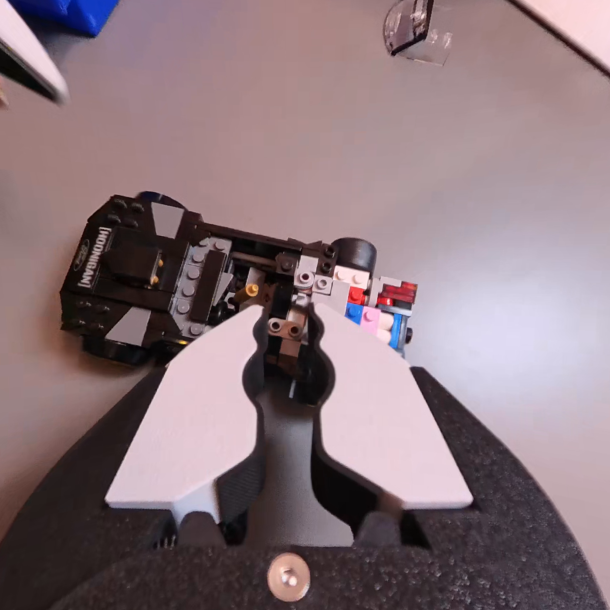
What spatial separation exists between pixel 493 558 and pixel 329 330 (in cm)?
6.9

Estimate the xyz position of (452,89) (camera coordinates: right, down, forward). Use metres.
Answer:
(0.089, -0.128, 0.229)

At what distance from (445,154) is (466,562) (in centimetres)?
21.3

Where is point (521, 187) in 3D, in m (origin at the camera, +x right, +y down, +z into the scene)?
(0.123, -0.065, 0.213)

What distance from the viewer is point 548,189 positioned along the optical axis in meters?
0.213

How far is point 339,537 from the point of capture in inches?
5.91

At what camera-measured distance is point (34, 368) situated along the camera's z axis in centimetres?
16.1

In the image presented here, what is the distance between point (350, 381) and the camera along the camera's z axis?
0.090 metres

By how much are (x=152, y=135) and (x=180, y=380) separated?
0.171 meters

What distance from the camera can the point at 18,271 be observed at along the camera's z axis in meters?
0.174

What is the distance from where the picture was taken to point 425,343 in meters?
0.181

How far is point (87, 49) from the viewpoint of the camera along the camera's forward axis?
217mm

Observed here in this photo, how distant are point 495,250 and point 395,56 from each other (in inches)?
5.37

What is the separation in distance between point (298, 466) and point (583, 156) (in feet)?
0.787

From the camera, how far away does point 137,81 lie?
0.699ft

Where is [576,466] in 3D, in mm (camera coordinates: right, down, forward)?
(130, 79, 168)

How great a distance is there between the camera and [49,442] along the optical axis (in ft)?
0.497

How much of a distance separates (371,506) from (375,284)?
110 millimetres
